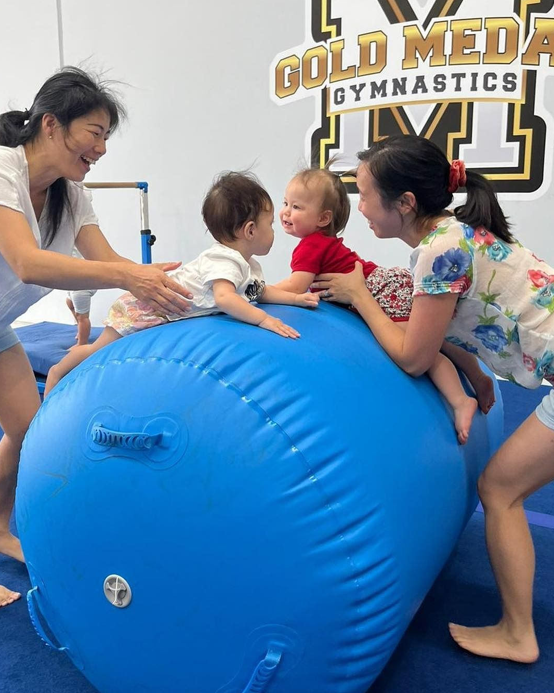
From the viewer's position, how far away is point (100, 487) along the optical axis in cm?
131

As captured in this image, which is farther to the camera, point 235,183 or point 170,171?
point 170,171

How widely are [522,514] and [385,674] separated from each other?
495mm

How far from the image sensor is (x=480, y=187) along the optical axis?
1696 mm

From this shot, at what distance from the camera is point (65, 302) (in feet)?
18.9

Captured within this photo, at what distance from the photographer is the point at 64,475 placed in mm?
1368

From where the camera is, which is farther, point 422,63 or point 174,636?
point 422,63

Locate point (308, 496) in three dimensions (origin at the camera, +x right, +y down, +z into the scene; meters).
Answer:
(0.05, 0.25, 1.24)

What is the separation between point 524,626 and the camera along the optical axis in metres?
1.80

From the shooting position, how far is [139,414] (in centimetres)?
131

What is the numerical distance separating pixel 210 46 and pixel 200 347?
374cm

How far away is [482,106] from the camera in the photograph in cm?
391

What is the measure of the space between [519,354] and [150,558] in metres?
0.96

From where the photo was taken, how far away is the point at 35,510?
56.3 inches

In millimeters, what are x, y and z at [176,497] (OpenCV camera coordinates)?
(-171, 257, 1252)

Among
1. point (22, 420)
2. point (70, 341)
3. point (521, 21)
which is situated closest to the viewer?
point (22, 420)

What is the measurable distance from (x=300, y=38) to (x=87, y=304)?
1997mm

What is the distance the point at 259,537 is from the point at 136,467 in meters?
0.25

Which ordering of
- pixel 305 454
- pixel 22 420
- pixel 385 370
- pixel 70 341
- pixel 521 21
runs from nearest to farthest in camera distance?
pixel 305 454 → pixel 385 370 → pixel 22 420 → pixel 521 21 → pixel 70 341

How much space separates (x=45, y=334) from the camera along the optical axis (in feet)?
15.3

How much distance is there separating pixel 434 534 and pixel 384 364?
37cm

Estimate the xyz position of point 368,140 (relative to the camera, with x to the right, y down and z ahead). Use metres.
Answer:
(0.53, -1.19, 4.25)

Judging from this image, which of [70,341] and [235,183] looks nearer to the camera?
[235,183]
